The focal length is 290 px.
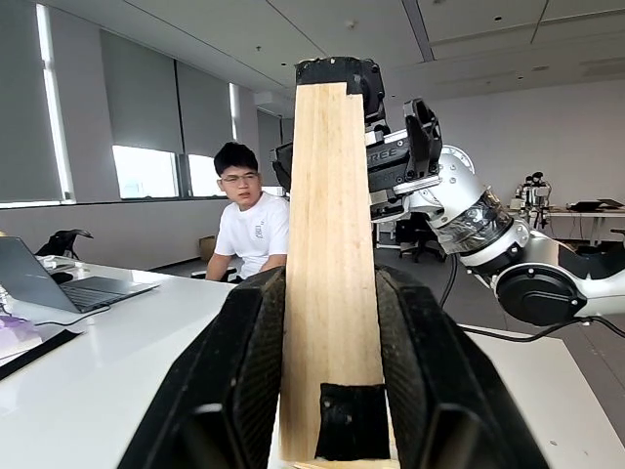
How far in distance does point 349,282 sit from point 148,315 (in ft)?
2.75

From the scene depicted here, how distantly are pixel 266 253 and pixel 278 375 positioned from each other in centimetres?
118.0

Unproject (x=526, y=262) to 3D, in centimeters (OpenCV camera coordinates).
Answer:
(18.9, 0.7, 27.7)

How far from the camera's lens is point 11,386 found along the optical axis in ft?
1.60

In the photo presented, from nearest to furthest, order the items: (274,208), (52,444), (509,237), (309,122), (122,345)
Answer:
(309,122), (509,237), (52,444), (122,345), (274,208)

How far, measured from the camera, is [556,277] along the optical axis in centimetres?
26.9

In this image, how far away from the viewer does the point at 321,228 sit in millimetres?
99

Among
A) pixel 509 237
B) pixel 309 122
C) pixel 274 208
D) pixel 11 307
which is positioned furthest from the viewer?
pixel 274 208

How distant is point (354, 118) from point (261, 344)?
9.4 centimetres

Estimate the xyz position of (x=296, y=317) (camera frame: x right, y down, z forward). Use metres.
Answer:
(-0.008, 0.019, 0.088)

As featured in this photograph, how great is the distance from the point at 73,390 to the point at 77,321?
337mm

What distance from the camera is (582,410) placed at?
40.8 centimetres

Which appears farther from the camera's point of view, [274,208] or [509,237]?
[274,208]

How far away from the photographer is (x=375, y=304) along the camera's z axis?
0.09 metres

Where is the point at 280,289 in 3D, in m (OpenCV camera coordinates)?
(-0.013, 0.010, 0.088)

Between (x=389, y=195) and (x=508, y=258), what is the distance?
13.7 centimetres

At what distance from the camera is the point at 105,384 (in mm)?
495

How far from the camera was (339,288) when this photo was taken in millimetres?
90

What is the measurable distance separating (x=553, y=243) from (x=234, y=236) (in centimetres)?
112.4

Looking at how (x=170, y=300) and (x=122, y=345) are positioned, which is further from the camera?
(x=170, y=300)

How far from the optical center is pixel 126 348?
23.98 inches

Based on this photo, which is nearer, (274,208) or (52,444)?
(52,444)

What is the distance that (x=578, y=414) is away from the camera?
1.318ft
